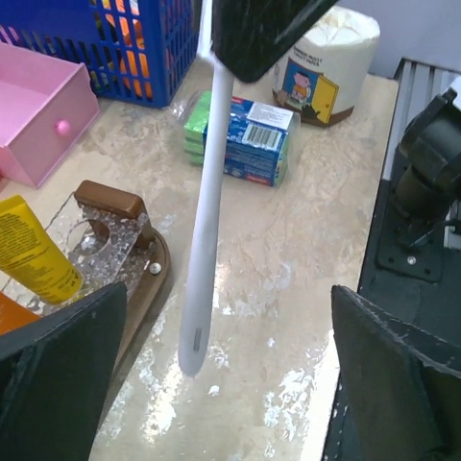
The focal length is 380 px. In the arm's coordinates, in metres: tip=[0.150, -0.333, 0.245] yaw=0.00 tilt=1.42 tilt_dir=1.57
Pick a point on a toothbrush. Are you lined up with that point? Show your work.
Toothbrush: at (196, 322)
Going straight down, the gripper lands at: (233, 398)
Gap right in the picture ~ -0.014 m
Gap up in the picture ~ -0.001 m
Picture right, in the arm's axes = (cos(yaw), sin(yaw)) = (cos(0.00), sin(0.00)) = (1.000, 0.000)
Picture up, in the arm's axes = (-sin(yaw), cos(yaw)) = (0.000, 1.000)
Move = gap right * picture right + gap up * picture up = -0.014 * (1.000, 0.000) + (-0.001) * (0.000, 1.000) = (-0.014, -0.001) m
New position = tip + move = (0.150, -0.333) + (-0.014, -0.001) = (0.136, -0.334) m
Distance to move = sqrt((-0.014)**2 + (-0.001)**2) = 0.014 m
Lined up (within 0.02 m)? 0.014 < 0.02, so yes
